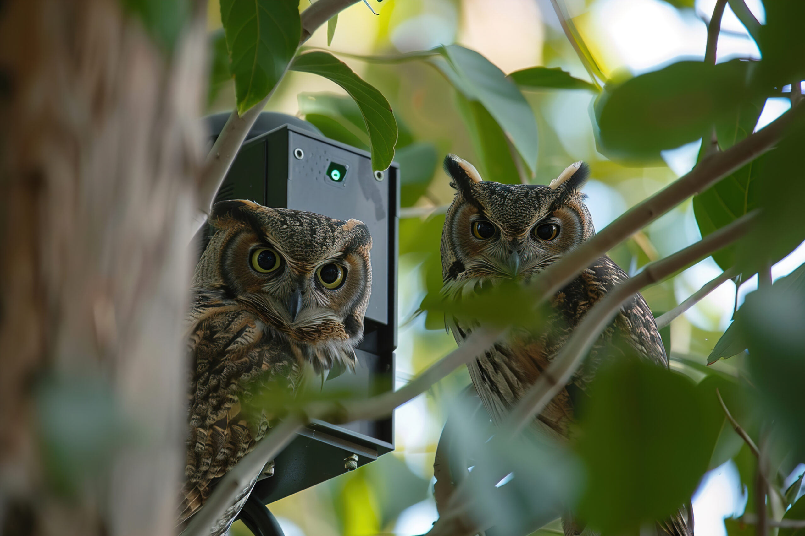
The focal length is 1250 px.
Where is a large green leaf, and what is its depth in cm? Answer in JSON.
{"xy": [732, 186], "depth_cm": 89.2}
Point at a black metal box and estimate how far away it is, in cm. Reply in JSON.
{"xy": [331, 195], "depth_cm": 104.6}
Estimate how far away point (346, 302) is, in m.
1.111
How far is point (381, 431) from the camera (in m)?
0.968
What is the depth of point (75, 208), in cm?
51.7
